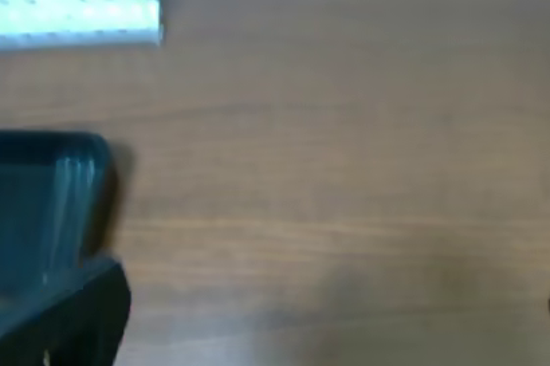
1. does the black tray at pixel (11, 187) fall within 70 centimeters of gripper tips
yes
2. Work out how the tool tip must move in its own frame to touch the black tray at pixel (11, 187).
27.0 centimeters to the left, then 12.1 centimeters down, then 21.8 centimeters forward
